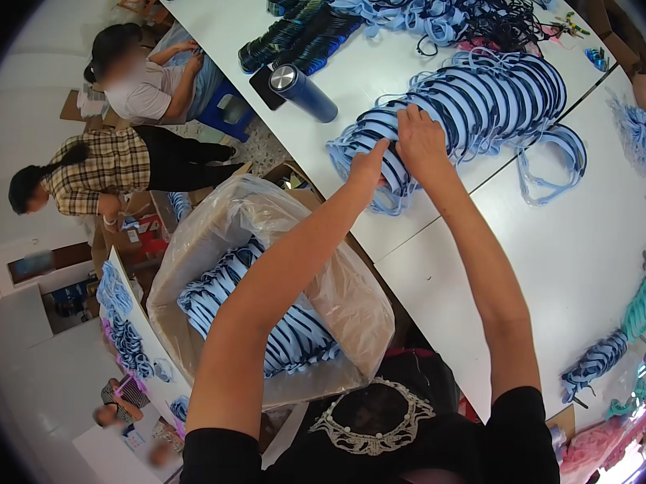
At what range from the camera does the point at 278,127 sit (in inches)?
25.00

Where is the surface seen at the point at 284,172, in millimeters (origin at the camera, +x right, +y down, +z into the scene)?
(-124, -218, 763)

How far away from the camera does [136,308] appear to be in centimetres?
117.4

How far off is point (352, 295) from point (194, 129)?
2.077 meters

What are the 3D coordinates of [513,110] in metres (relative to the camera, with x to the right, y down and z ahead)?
(0.376, -0.268, 0.336)

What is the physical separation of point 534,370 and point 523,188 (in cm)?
43.2

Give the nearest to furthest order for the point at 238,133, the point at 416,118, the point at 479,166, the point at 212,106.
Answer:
the point at 416,118, the point at 479,166, the point at 212,106, the point at 238,133

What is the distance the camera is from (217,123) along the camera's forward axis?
152.0cm

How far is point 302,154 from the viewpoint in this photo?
2.074ft

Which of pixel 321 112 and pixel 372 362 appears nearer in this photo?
pixel 372 362

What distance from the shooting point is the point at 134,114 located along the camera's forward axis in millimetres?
762

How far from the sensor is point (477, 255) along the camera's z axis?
29.8 centimetres

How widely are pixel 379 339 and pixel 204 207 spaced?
0.391 meters

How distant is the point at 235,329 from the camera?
0.225 m

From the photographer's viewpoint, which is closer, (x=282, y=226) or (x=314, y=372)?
(x=282, y=226)

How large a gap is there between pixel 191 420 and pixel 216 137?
1.927 m

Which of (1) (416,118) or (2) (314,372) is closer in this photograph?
(1) (416,118)

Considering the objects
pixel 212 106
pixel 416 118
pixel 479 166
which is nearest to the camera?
pixel 416 118

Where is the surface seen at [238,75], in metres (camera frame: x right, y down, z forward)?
(-0.287, -0.551, 0.656)

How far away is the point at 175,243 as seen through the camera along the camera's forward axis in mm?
474

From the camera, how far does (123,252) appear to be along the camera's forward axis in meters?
1.563

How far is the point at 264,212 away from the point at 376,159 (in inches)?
7.87

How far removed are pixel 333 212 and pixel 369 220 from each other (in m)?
0.277
